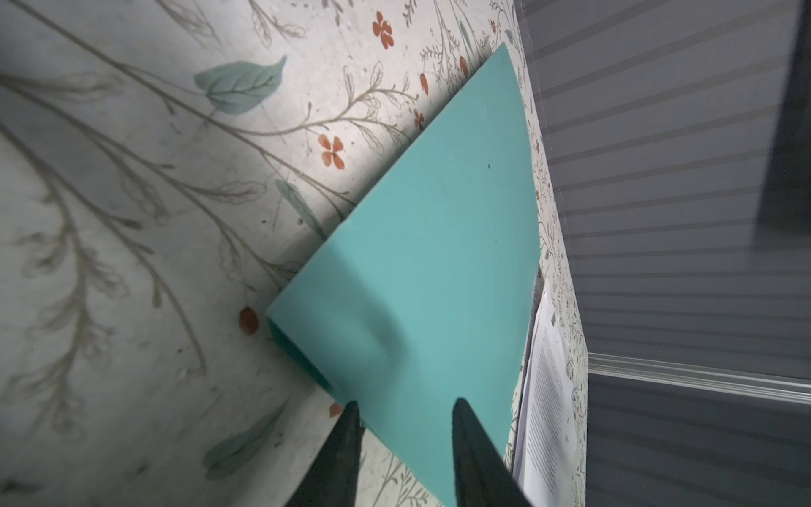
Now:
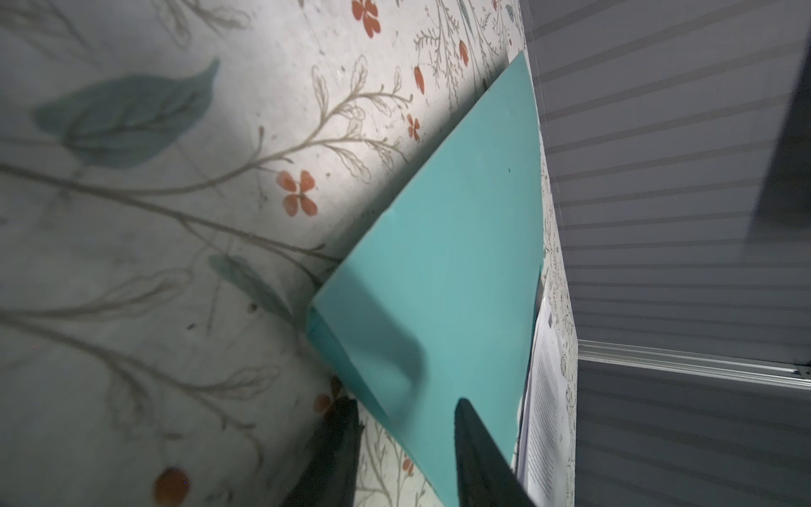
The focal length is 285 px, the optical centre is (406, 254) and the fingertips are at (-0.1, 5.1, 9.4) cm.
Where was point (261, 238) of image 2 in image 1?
[307, 176]
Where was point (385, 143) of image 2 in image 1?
[395, 128]
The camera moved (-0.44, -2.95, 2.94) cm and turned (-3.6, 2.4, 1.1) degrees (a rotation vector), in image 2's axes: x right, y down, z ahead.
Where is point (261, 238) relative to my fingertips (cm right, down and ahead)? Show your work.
Same point in image 1: (307, 176)
Lens distortion: small
Without the rotation = (307, 176) rotated by (3.6, -2.4, -1.1) degrees = (290, 157)
Disparity in y = 157 - 238 = -81 px
Pixels from centre = 157 - 254 = -97 px
Depth = (focal length * move down - pixels from centre * move ahead) / disparity = (285 * (-2.95) - (-97) * 2.94) / (-81) = (-840.75 - (-285.18)) / (-81) = -555.57 / (-81) = 6.9 cm
Right of the camera = (x - centre x) * depth / focal length = (261 - 406) * 6.9 / 285 = -3.5 cm
Down from the camera = (y - centre y) * depth / focal length = (238 - 254) * 6.9 / 285 = -0.4 cm
Offset = (right, down, depth) - fingertips = (-3.5, -0.4, 6.9) - (-0.1, 5.1, 9.4) = (-3.4, -5.5, -2.5) cm
If I closed now, would that point be between the fingertips? no
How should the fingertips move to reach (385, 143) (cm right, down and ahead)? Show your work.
Same point in image 1: (395, 128)
Lens distortion: small, but non-square pixels can throw off triangulation
Depth by eye: about 11.8 cm
Right of the camera: about -0.9 cm
Down from the camera: about -4.3 cm
Offset = (right, down, depth) - fingertips = (-0.9, -4.3, 11.8) - (-0.1, 5.1, 9.4) = (-0.8, -9.4, 2.4) cm
If I closed now, would that point be between the fingertips? no
